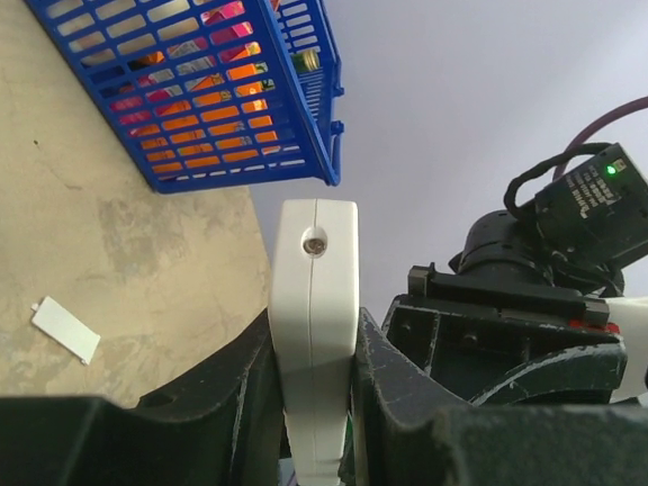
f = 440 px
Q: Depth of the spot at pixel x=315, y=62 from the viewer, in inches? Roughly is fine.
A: 23 inches
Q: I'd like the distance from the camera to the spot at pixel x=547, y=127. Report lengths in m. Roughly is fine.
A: 0.70 metres
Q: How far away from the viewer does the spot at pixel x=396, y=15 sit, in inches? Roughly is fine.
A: 28 inches
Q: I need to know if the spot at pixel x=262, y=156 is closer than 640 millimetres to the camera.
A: Yes
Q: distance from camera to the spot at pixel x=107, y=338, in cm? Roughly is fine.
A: 39 centimetres
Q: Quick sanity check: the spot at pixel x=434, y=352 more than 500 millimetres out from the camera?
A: No
